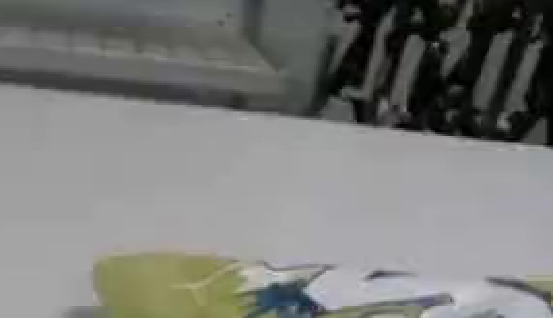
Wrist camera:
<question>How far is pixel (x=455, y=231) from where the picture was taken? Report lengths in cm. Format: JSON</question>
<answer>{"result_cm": 44.6}</answer>
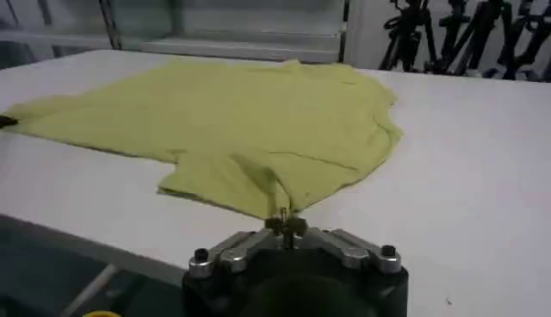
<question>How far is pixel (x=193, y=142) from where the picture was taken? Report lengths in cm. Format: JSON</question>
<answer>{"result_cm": 35.0}</answer>
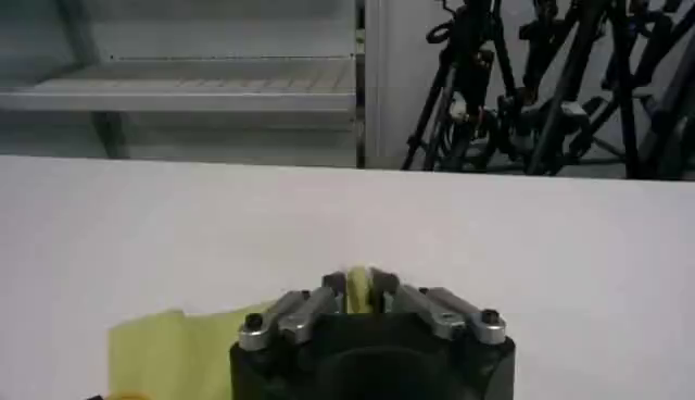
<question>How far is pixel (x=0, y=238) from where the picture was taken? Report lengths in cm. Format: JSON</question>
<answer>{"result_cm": 28.2}</answer>
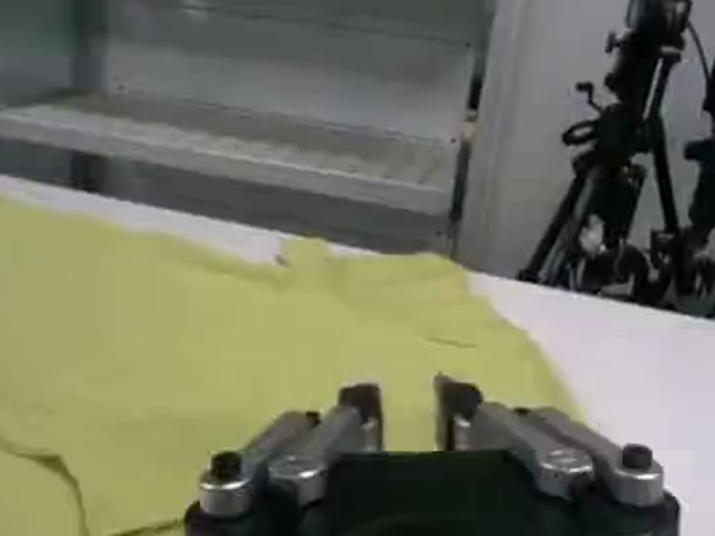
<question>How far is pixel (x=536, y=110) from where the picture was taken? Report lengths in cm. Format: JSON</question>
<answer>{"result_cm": 136.3}</answer>
